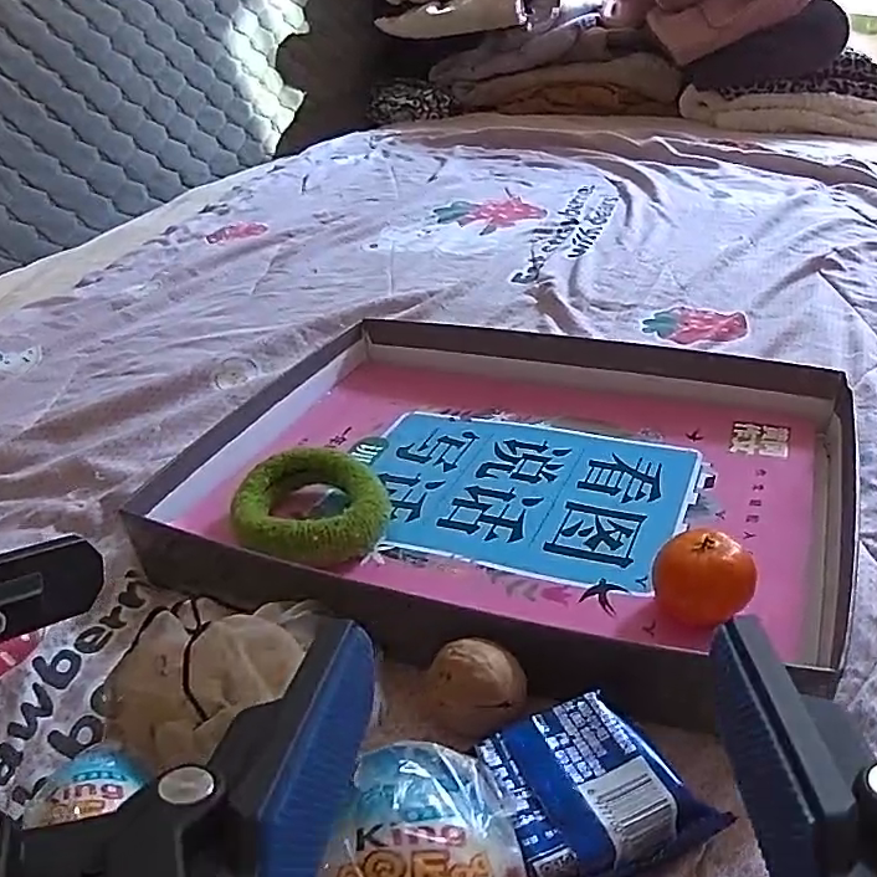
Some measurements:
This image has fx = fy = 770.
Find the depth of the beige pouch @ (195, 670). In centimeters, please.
20.9 cm
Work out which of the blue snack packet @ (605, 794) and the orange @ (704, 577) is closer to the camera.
the blue snack packet
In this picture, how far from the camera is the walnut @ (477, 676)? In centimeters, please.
23.0 cm
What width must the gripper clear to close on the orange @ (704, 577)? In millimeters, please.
39 mm
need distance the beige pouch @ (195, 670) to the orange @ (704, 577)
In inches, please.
6.8 in
